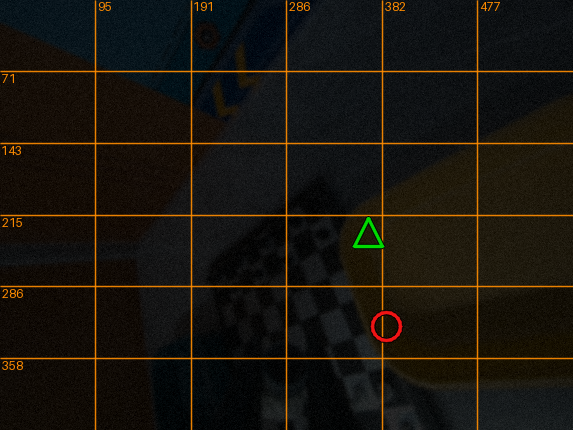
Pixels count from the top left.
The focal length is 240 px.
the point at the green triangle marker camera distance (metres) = 0.297
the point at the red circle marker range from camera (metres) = 0.264
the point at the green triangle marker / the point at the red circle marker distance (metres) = 0.099
